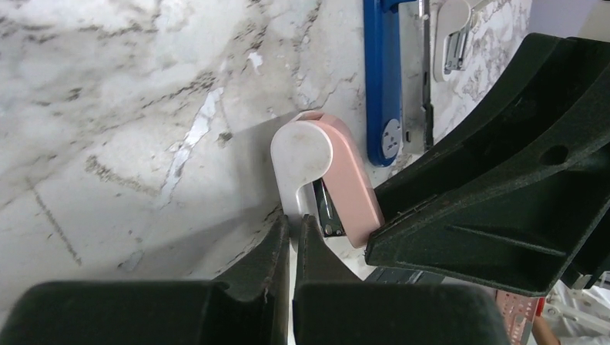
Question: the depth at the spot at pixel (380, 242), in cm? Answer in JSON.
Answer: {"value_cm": 13.9}

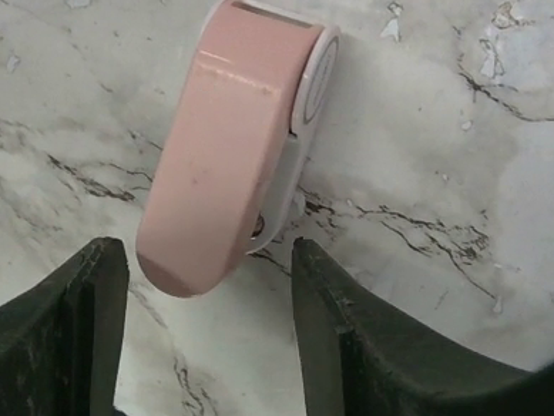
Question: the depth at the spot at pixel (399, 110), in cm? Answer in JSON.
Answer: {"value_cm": 15.1}

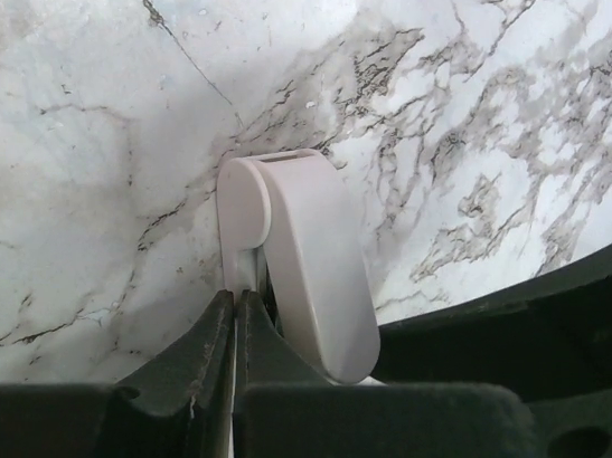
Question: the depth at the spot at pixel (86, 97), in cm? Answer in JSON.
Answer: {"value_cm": 11.7}

